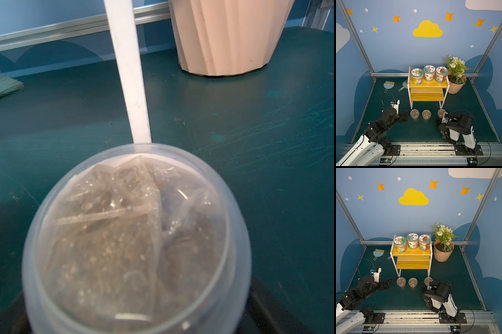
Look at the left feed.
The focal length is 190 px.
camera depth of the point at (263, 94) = 27 centimeters
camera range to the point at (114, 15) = 9 centimeters
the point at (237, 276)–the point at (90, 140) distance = 20 centimeters
